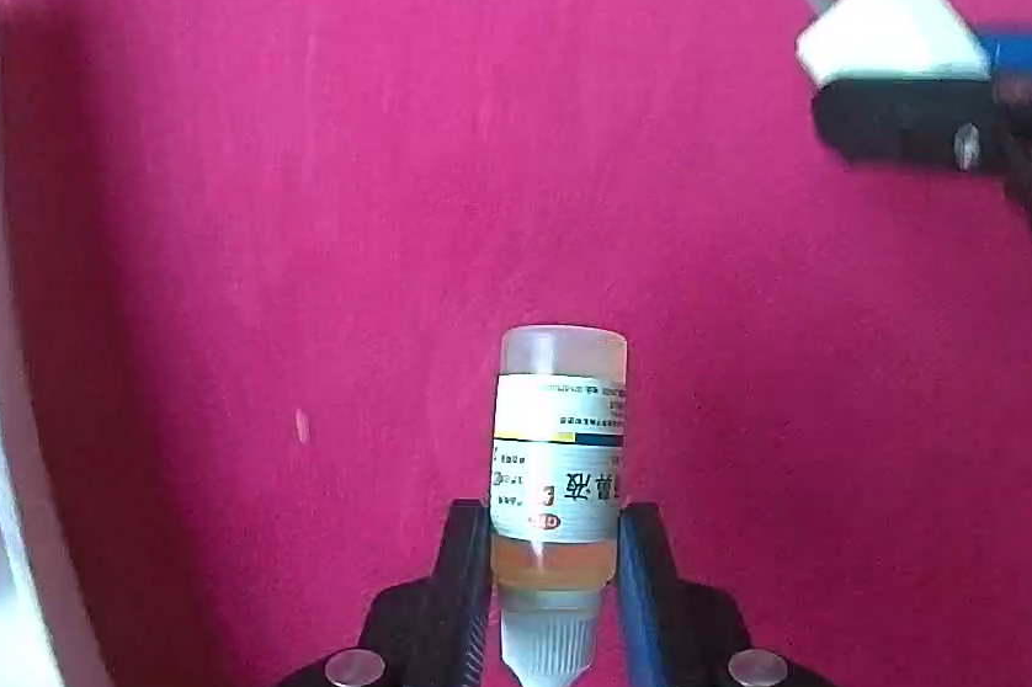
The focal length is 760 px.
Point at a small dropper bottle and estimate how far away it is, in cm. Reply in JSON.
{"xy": [560, 389], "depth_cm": 11.6}
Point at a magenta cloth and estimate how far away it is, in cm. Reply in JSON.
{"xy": [397, 44], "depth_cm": 20.4}
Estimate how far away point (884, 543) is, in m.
0.188
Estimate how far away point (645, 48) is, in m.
0.215
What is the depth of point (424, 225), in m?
0.191
